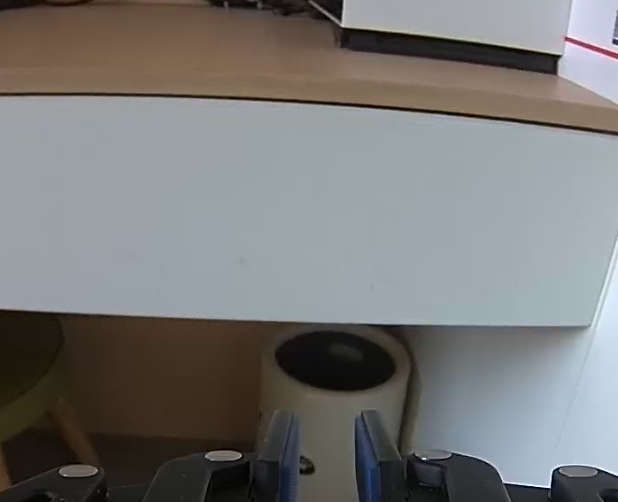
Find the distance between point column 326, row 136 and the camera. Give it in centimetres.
The depth is 41.8 centimetres.
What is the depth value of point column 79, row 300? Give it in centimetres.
45.6 centimetres, roughly.
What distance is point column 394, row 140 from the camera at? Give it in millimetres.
It's 422 millimetres away.
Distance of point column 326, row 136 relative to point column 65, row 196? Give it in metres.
My estimate is 0.180 metres.
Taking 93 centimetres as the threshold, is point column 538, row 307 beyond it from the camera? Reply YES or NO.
NO.
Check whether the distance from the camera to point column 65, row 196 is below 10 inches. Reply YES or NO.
NO.
